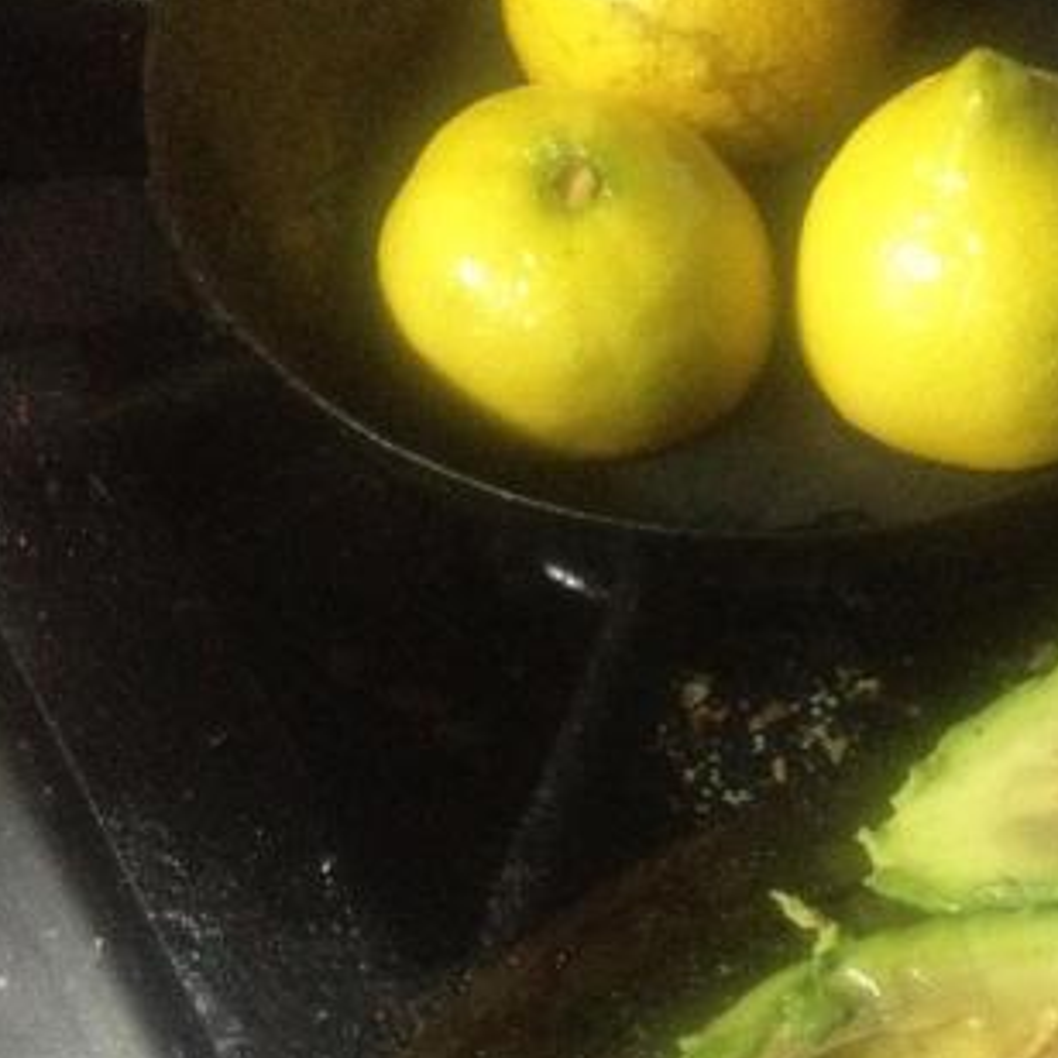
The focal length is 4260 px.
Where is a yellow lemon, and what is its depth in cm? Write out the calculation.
Pixel: (994, 269)
Edge pixels: (939, 462), (1052, 73)
Size in pixels = sqrt((1052 - 939)^2 + (462 - 73)^2) = 405 px
Real size: about 7.2 cm
Depth = focal length * real size / size in pixels = 4260 * 7.2 / 405 = 75.7 cm
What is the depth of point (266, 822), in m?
0.75
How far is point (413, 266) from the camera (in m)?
0.77
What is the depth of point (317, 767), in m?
0.79
